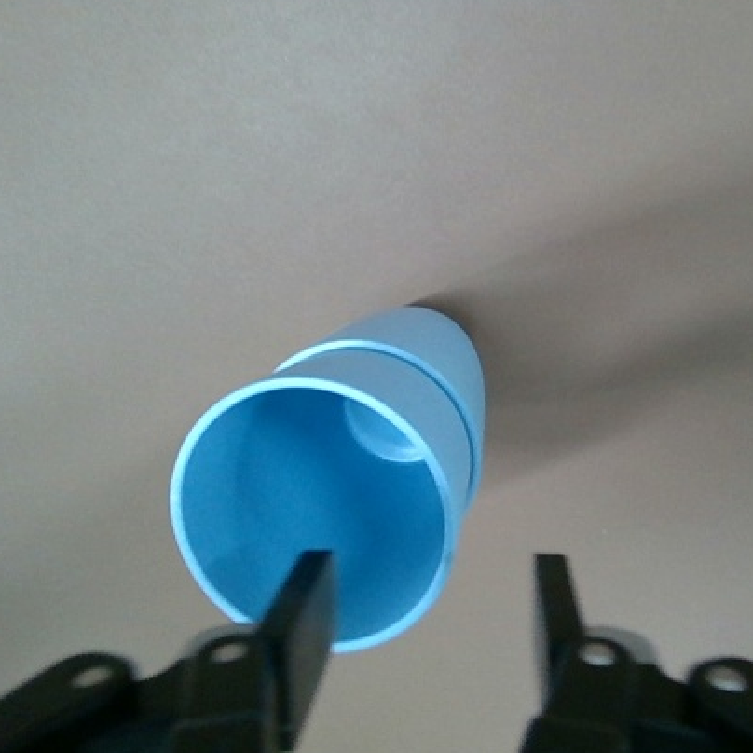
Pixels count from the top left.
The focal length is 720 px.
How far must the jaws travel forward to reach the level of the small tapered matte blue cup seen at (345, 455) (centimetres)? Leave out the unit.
13.8
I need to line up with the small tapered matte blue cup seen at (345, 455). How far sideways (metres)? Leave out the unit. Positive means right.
-0.046
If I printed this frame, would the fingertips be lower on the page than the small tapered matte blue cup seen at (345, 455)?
yes
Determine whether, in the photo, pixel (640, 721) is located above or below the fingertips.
below
